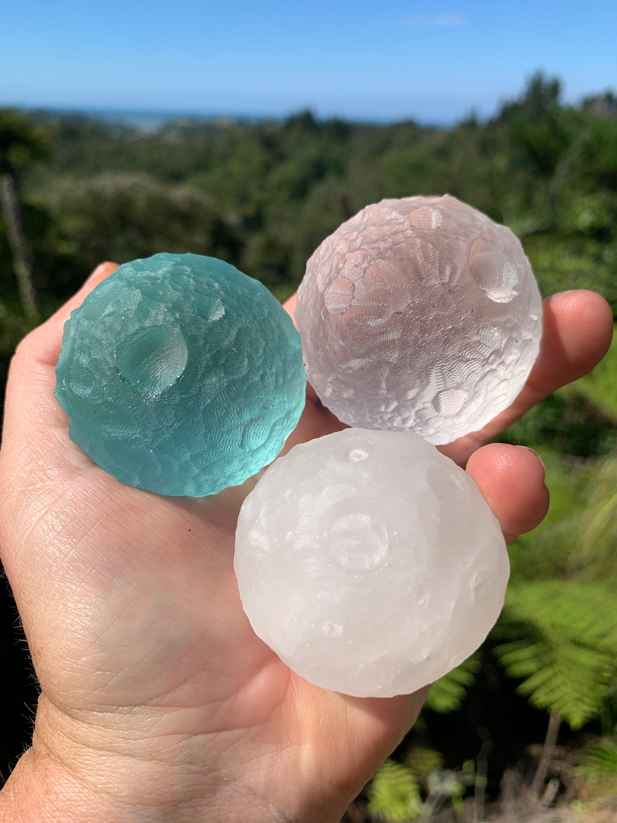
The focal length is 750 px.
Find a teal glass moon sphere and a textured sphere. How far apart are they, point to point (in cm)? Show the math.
Teal glass moon sphere: at (181, 375), depth ≈ 15.4 cm
Textured sphere: at (370, 562), depth ≈ 13.6 cm
Offset in the image plane ≈ 5.1 cm
Depth offset = 15.4 - 13.6 = 1.8 cm
Total distance = sqrt(offset in the image plane^2 + depth offset^2) = sqrt(5.1^2 + 1.8^2) = 5.4 cm
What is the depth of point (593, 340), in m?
0.176
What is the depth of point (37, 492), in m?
0.153
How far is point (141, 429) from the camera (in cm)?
15.7
